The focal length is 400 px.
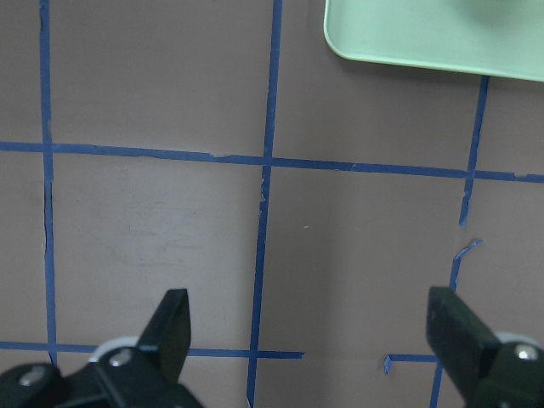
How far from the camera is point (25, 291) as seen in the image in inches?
18.00

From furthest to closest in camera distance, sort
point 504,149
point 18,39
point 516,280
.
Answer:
point 516,280, point 504,149, point 18,39

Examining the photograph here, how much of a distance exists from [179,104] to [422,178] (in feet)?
0.944

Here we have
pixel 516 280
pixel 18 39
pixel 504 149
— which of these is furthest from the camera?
pixel 516 280

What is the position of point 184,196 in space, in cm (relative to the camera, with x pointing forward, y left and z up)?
(45.0, 10.6, 0.7)

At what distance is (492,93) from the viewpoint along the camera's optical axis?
451 millimetres

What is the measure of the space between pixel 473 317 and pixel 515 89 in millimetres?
427

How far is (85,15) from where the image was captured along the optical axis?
411 mm

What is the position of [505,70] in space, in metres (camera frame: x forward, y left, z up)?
(0.446, -0.255, 0.149)

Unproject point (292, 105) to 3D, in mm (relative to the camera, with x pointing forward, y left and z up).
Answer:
(440, -15, 107)

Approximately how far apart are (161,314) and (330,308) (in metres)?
0.386

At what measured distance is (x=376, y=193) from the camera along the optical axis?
46.3 cm

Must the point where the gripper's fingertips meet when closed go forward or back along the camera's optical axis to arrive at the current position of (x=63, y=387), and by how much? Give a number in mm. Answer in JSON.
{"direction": "back", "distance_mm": 63}

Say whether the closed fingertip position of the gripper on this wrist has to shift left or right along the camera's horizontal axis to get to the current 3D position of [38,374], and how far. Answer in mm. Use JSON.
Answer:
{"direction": "left", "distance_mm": 68}

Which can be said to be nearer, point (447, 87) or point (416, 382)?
point (447, 87)

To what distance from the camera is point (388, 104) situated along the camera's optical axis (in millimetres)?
446

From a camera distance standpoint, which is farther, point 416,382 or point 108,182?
point 416,382

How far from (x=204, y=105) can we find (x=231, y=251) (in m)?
0.167

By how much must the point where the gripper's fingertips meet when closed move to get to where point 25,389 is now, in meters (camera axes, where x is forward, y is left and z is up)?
(-0.071, 0.068, -0.003)

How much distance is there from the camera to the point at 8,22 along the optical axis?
16.01 inches

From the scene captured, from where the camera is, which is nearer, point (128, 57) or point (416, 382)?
point (128, 57)

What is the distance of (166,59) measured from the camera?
423mm

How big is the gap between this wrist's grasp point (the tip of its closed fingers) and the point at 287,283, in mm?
322

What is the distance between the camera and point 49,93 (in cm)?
42.1

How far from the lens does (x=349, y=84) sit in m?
0.440

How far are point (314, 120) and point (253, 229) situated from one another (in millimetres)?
143

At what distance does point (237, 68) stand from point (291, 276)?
0.245m
